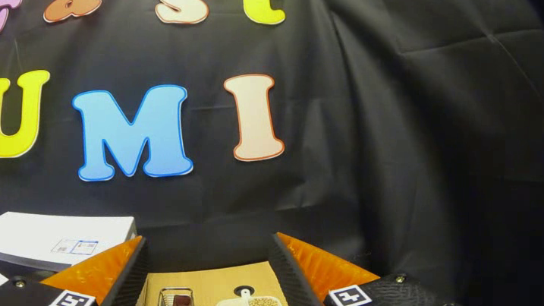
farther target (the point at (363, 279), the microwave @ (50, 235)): The microwave @ (50, 235)
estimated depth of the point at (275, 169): 77.3cm
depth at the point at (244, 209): 72.5cm
